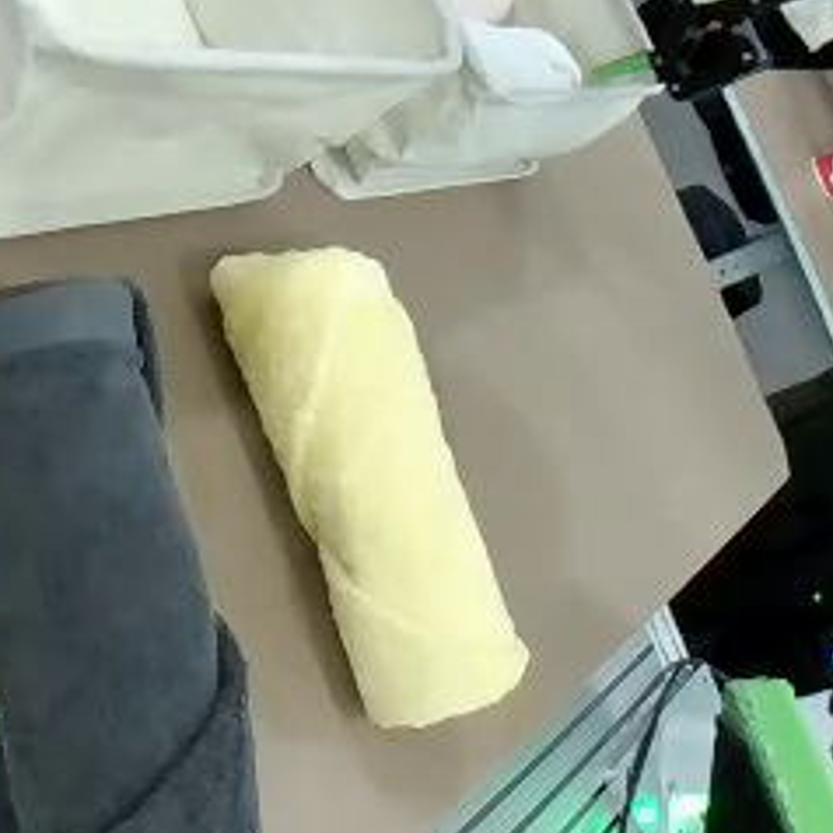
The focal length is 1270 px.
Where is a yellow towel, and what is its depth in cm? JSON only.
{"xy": [320, 334], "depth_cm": 54.7}
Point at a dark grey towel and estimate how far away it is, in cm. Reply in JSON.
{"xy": [103, 649], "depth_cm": 38.4}
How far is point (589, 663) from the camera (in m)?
0.731
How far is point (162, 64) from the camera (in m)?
0.407
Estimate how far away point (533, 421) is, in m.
0.782
